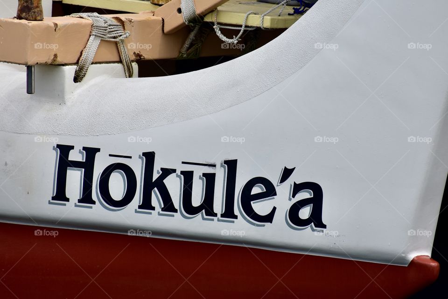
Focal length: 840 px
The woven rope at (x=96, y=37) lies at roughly 2.97m from the camera.
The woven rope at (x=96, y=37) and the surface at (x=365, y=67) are 0.96m apart.
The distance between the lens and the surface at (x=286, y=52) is 2.75m.
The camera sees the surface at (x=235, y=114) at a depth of 2.75m.
